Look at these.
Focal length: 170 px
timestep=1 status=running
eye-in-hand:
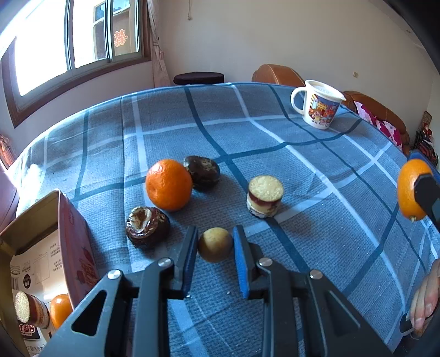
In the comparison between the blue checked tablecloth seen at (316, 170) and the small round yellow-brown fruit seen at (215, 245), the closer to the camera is the small round yellow-brown fruit.
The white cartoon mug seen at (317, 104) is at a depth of 27.8cm.
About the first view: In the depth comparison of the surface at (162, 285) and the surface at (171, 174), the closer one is the surface at (162, 285).
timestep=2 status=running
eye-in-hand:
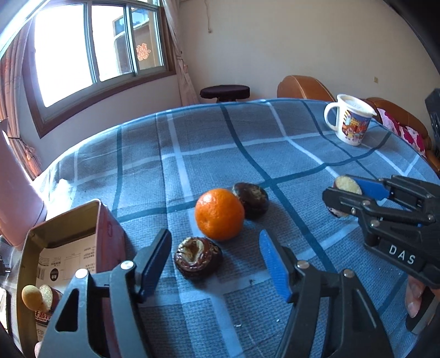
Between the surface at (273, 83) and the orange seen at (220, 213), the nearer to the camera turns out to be the orange seen at (220, 213).
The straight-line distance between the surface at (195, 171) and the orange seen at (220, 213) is 11.0cm.
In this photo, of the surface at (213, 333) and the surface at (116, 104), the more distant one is the surface at (116, 104).
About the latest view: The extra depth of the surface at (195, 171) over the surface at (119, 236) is 8.1cm.
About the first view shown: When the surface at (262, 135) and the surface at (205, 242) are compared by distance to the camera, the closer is the surface at (205, 242).
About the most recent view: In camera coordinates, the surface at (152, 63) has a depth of 150.6cm.
